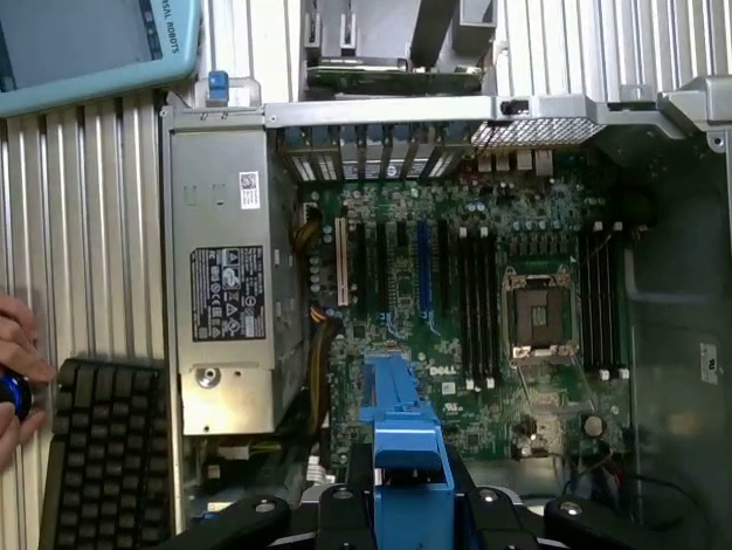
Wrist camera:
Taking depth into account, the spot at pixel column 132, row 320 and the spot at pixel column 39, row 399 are 5.1in apart.
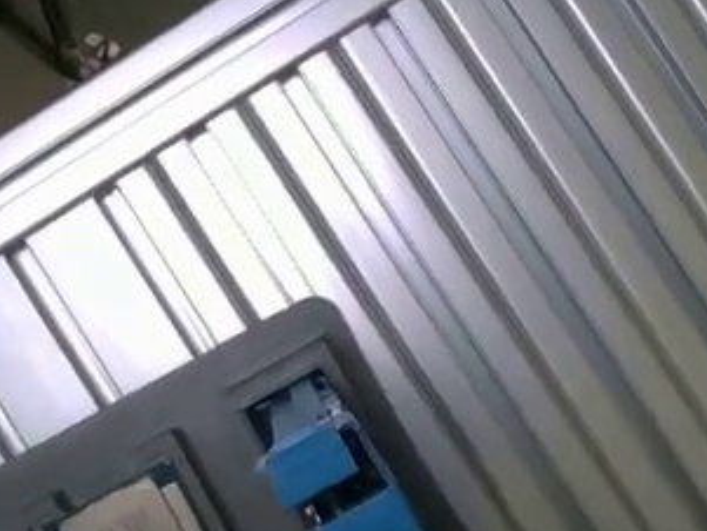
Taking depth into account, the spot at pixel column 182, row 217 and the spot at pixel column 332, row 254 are 2.2in apart.
